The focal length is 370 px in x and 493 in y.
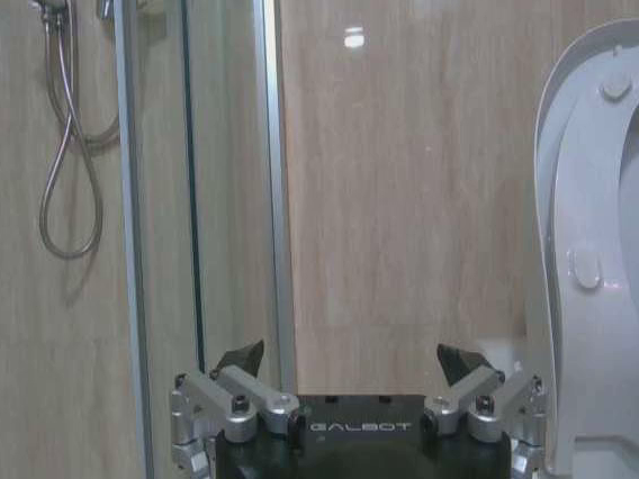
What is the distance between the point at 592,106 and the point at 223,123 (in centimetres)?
53.0

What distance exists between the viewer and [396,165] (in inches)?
31.38

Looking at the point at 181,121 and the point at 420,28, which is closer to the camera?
the point at 181,121

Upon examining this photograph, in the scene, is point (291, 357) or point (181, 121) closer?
point (181, 121)

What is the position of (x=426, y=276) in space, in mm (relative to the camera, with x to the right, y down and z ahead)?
(229, 58, 778)

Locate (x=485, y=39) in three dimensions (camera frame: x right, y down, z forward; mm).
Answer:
(361, -327, 783)

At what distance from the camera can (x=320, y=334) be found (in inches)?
31.55

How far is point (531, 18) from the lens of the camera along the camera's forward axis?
2.527 feet

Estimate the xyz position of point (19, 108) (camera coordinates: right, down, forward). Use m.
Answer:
(-0.737, -0.242, 0.940)

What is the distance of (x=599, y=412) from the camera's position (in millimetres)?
402

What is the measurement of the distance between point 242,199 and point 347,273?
25.8cm

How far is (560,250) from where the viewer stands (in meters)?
0.428

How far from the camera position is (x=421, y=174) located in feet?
2.590

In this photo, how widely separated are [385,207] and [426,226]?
0.094 meters

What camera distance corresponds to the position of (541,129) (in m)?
0.502

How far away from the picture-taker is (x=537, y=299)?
0.438 meters

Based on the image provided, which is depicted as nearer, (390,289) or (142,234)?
(142,234)

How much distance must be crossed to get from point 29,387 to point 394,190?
0.927 meters

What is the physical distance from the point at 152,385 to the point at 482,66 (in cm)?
76.6

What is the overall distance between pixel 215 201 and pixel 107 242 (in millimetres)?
534

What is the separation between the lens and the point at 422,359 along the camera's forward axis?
77.1cm
